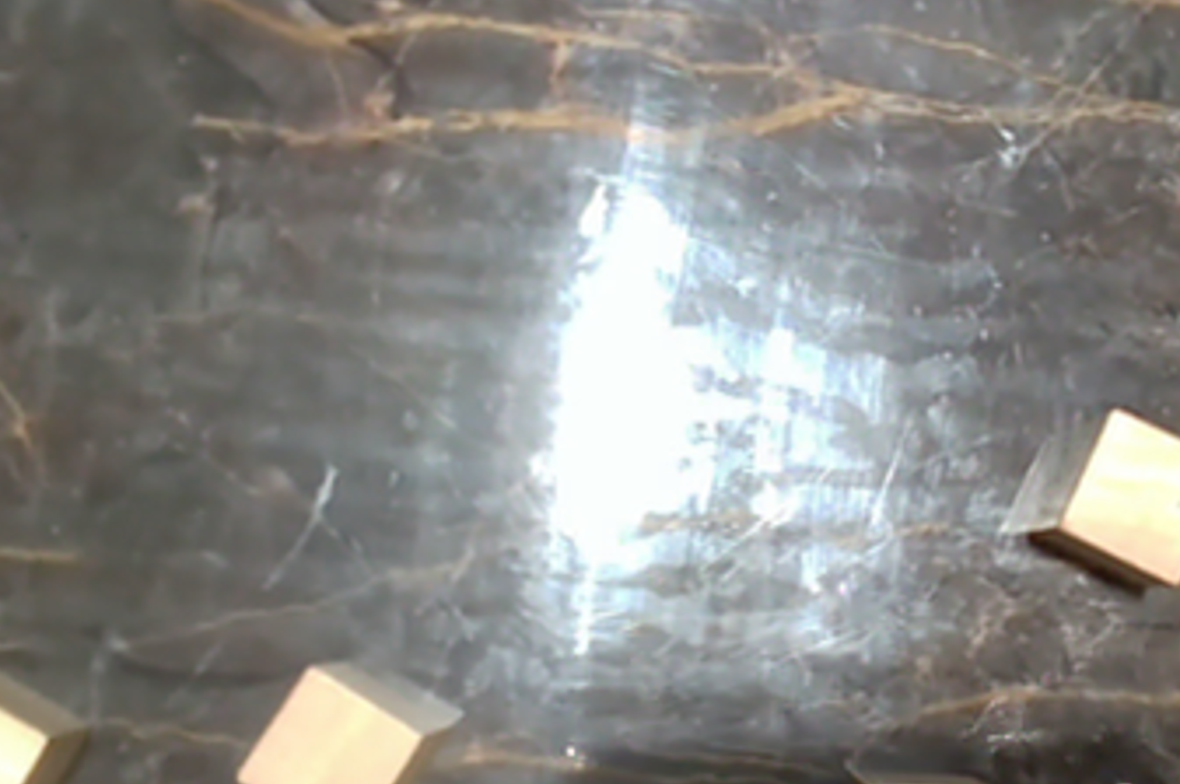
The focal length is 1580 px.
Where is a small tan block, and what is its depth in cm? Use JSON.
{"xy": [1122, 495], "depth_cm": 22.9}
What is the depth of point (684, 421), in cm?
24.9
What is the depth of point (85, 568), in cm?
24.7
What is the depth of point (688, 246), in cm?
24.9
